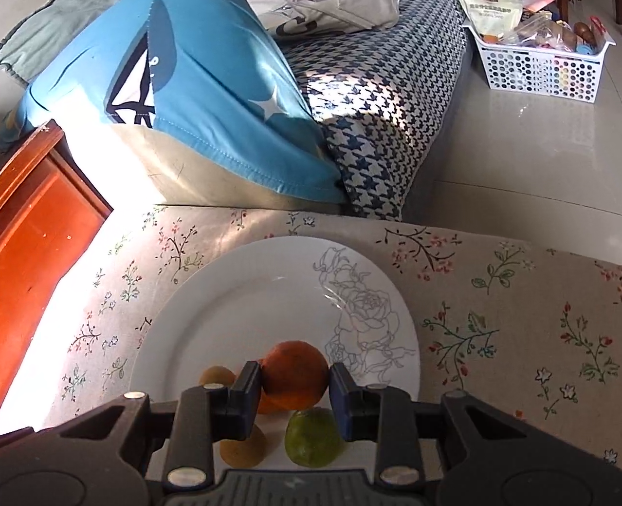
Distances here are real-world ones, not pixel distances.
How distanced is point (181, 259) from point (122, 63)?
183 mm

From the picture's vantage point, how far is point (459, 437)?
0.215 feet

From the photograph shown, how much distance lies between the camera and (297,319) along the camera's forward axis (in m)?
0.23

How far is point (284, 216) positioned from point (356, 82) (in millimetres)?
203

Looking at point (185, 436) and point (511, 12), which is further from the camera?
point (511, 12)

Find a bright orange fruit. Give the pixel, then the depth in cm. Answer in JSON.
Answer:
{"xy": [294, 375], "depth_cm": 13.3}

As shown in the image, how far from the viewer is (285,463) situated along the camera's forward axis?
17.7cm

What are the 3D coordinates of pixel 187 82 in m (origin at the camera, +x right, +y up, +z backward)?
(-0.084, 0.122, -0.224)

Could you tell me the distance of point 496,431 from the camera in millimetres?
68

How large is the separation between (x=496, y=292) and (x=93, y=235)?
1.544ft

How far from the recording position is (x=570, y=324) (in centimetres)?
17.1

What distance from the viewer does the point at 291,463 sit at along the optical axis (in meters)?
0.18

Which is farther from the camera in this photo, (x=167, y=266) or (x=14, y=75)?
(x=14, y=75)

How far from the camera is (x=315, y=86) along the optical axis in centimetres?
35.1

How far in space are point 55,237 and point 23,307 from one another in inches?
3.93

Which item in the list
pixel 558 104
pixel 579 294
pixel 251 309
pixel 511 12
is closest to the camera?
pixel 579 294

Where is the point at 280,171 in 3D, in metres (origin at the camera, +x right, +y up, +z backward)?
(-0.024, 0.064, -0.278)

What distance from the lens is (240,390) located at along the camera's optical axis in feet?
0.34
